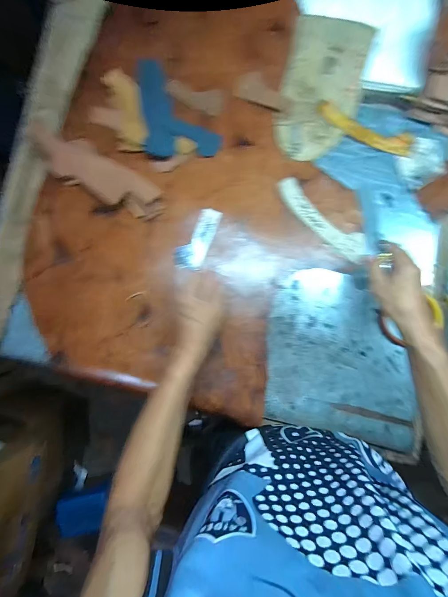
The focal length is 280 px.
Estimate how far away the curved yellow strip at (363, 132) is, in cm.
52.8
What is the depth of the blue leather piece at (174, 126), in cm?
54.3
